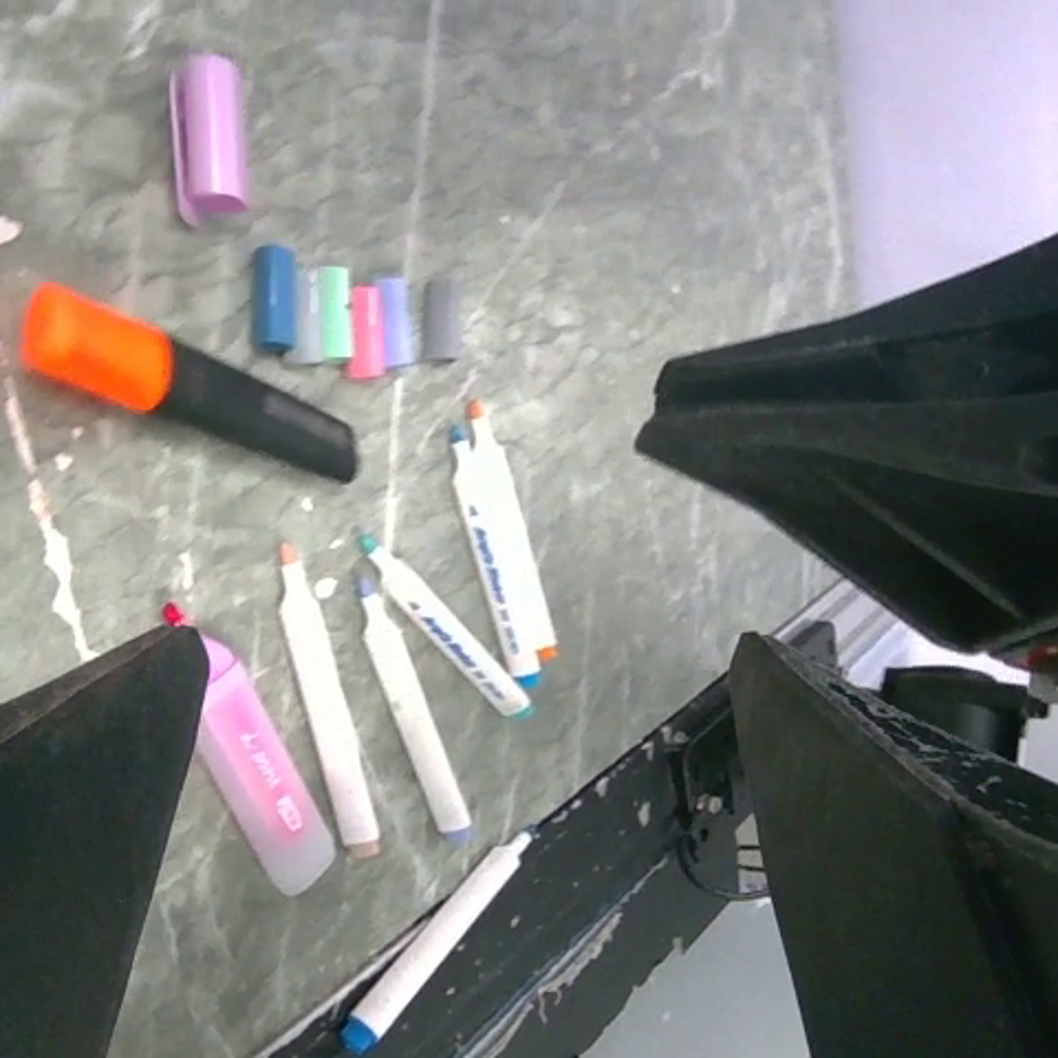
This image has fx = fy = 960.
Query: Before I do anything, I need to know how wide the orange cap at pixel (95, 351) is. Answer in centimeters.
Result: 2.2 centimeters.
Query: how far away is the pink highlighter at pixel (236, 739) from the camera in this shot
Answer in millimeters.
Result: 279 millimeters.
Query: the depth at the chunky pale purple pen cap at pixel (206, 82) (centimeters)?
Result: 26.6 centimeters.
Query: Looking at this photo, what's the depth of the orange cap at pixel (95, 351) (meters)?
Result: 0.238 meters.
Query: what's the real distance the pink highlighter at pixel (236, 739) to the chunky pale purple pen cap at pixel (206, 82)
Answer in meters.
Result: 0.188 meters.
